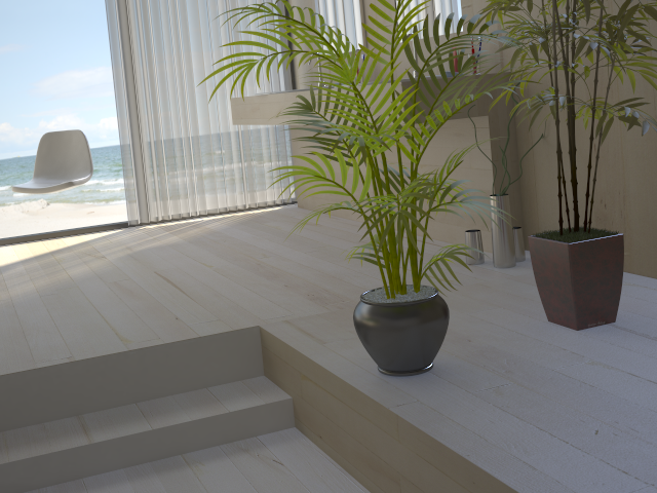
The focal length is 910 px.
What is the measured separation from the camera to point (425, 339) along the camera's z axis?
2381 mm

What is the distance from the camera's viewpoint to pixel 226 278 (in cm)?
396

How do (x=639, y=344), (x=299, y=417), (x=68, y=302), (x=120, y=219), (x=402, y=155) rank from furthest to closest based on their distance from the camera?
(x=120, y=219), (x=402, y=155), (x=68, y=302), (x=299, y=417), (x=639, y=344)

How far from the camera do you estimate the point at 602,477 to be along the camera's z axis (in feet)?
5.82

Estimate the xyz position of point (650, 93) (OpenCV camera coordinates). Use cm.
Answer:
(111, -53, 312)

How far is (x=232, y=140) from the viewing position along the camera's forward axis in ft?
19.7

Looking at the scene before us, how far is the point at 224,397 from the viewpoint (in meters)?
2.95

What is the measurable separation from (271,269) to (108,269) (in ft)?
2.95

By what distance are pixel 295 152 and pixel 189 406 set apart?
131 inches

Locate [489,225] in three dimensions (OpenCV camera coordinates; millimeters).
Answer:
(696, -93, 3961)

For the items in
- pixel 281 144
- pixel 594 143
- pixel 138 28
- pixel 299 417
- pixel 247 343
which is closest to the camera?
pixel 299 417

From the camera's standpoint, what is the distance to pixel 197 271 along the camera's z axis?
4183 millimetres

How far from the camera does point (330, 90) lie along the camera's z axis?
224 cm

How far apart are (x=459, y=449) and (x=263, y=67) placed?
175 inches

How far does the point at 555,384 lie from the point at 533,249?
614 millimetres

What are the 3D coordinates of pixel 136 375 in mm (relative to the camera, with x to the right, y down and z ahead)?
(-617, 409, 2970)

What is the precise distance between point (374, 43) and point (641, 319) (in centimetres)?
121

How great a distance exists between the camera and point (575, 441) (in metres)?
1.95

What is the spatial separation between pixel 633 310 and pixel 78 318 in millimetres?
1980

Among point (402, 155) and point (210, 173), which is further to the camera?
point (210, 173)

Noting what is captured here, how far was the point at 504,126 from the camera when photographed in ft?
12.7

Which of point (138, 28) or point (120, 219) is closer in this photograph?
point (138, 28)

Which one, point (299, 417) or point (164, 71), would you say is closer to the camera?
point (299, 417)
